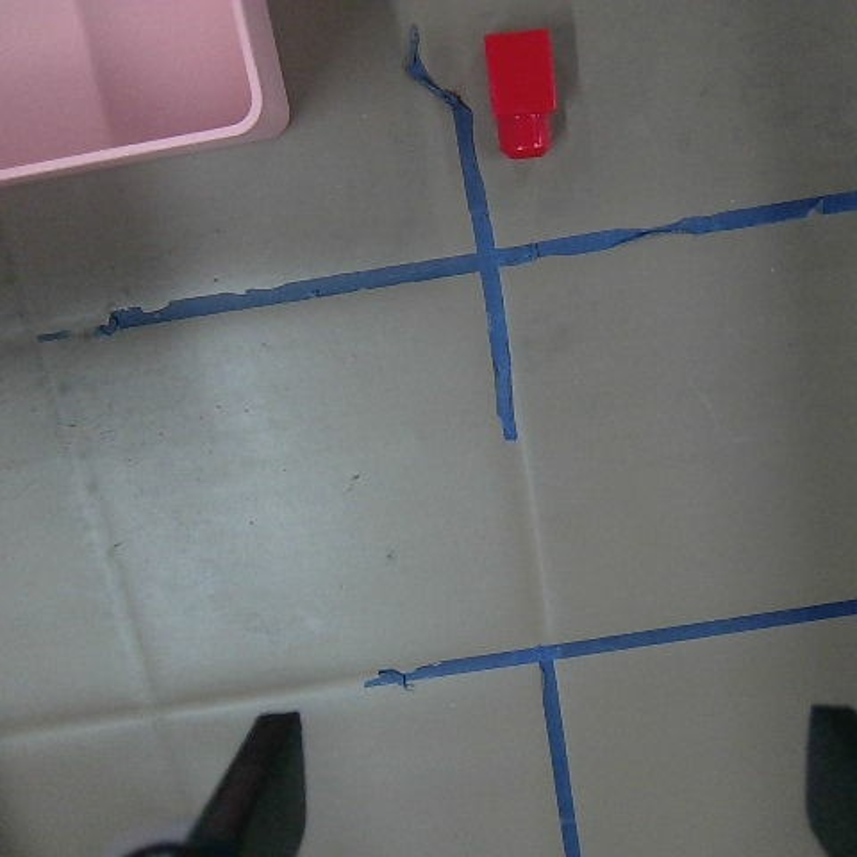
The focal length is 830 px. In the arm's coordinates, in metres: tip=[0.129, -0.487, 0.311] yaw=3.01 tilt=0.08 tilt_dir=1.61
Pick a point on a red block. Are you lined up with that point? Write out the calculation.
Red block: at (522, 86)
Spot straight below the gripper: (503, 425)
Offset right in the image ≈ 0.012 m
Offset up in the image ≈ 0.174 m
Image right, in the arm's axes = (cos(yaw), sin(yaw)) = (cos(3.01), sin(3.01)) = (-0.991, 0.131)
Image up, in the arm's axes = (-sin(yaw), cos(yaw)) = (-0.131, -0.991)
Move = offset right × image right + offset up × image up = 0.012 × (-0.991, 0.131) + 0.174 × (-0.131, -0.991) = (-0.035, -0.171) m
Target = tip + move = (0.129, -0.487) + (-0.035, -0.171) = (0.094, -0.658) m
Distance to move = √((-0.035)² + (-0.171)²) = 0.175 m
Lined up (within 0.02 m)? 0.175 ≥ 0.02, so no
